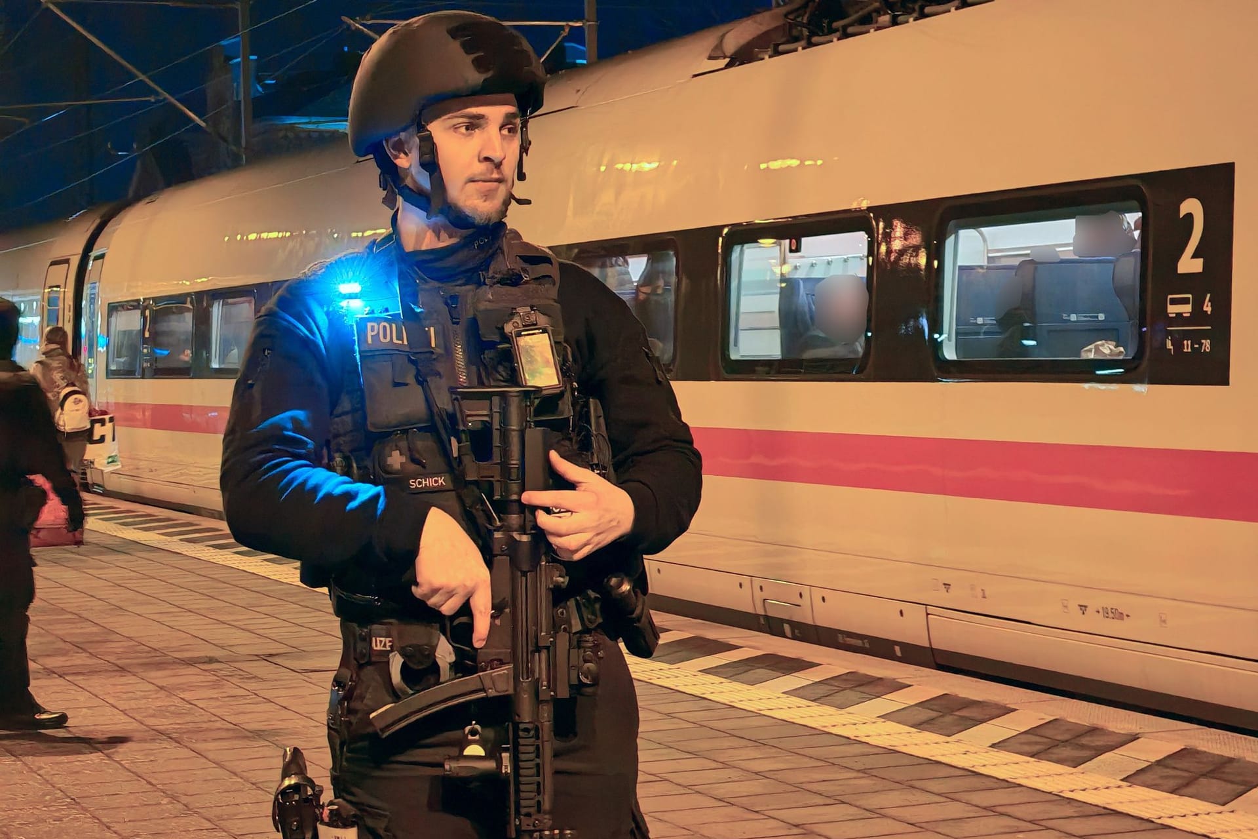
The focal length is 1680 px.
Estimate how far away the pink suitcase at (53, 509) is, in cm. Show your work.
Edge pixels: (37, 476), (37, 548)
Real span: about 34.8 cm
Apparent span = 548 - 476 = 72 px
Distance from the camera = focal length * real span / apparent span = 1680 * 34.8 / 72 = 812.0 cm
